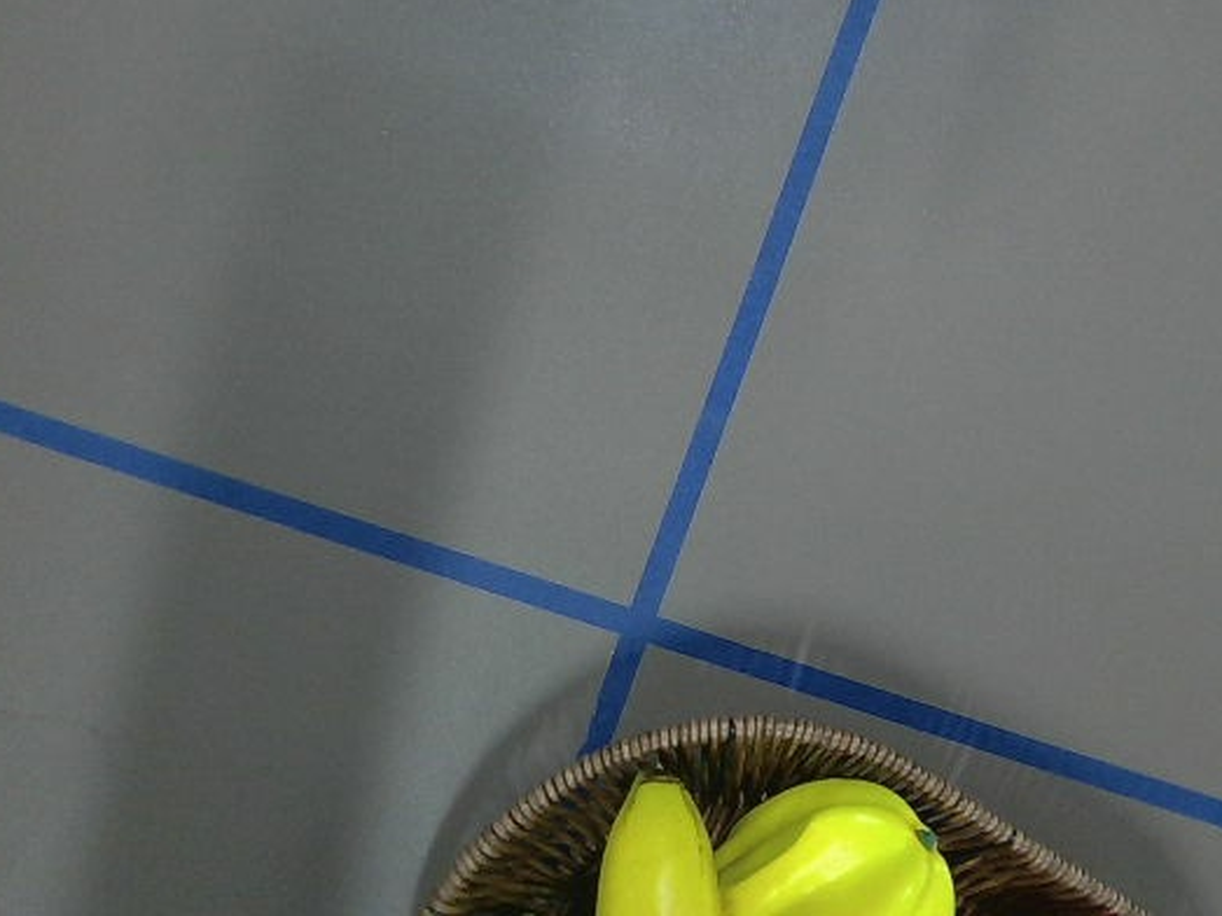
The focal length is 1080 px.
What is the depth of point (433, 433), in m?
0.38
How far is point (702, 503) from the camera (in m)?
0.39
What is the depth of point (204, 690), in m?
0.37
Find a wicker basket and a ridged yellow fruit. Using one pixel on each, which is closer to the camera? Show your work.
Wicker basket: at (533, 868), depth ≈ 36.2 cm
Ridged yellow fruit: at (657, 870), depth ≈ 31.4 cm
Depths: 31.4 < 36.2
Closer to the camera: ridged yellow fruit
